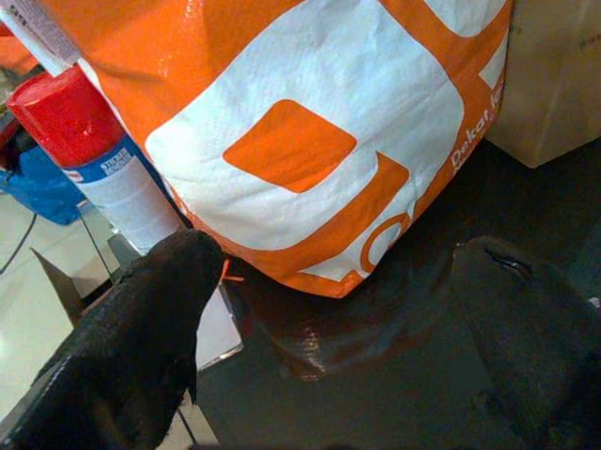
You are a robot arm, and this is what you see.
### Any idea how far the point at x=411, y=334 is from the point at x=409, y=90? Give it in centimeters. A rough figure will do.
19 centimeters

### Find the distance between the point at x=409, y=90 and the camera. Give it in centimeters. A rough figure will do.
24 centimeters

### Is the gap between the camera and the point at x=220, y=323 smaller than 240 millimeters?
no

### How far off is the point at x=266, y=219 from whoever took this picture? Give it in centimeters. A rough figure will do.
25 centimeters

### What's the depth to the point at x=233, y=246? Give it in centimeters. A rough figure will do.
28 centimeters

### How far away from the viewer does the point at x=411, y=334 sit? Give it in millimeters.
307 millimeters

